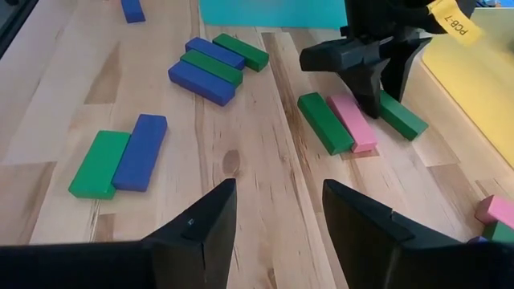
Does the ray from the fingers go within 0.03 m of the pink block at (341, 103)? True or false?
False
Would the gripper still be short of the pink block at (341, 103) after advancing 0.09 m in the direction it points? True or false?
True
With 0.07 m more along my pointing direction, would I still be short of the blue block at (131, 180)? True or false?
True
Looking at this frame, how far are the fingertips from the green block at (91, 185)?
About 0.175 m
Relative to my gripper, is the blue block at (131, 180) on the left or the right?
Left
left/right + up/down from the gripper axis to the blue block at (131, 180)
0.117 m left, 0.045 m down
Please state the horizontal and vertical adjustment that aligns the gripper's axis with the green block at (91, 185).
0.145 m left, 0.047 m down
